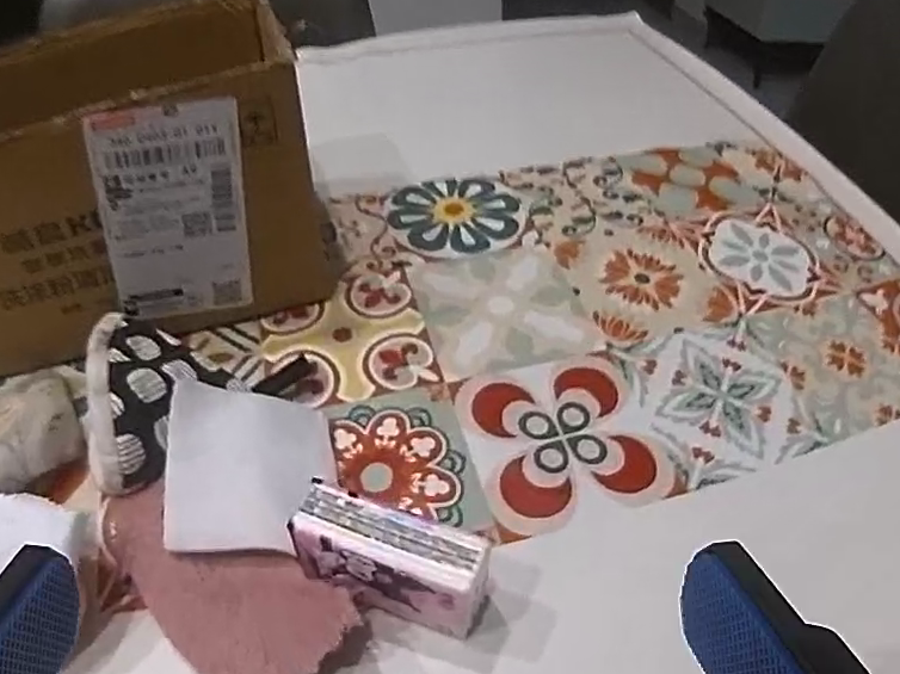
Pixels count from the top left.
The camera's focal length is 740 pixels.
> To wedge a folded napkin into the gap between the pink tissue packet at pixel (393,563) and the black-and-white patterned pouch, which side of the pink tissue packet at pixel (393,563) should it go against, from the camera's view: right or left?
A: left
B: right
A: left
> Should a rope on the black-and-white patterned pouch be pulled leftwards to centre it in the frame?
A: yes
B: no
B: no
